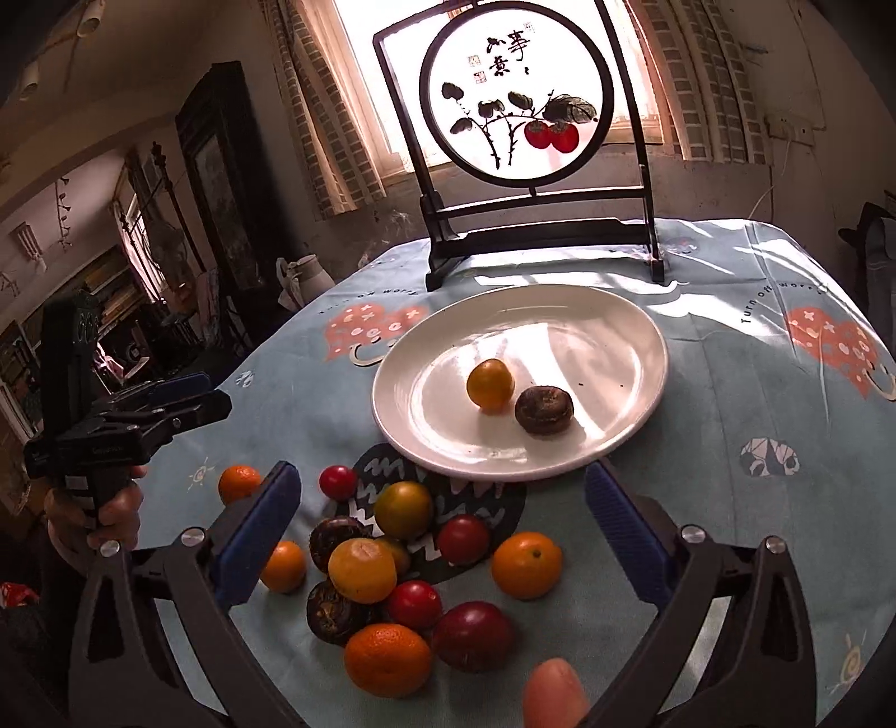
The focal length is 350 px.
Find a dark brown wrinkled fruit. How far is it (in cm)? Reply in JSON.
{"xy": [542, 410], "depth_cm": 23.0}
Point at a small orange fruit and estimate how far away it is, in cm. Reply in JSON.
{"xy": [362, 564], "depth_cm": 15.1}
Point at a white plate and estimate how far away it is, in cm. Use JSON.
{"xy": [580, 340], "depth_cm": 31.4}
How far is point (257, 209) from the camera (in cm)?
133.3
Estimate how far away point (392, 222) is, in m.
1.174
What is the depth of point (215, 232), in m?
1.508
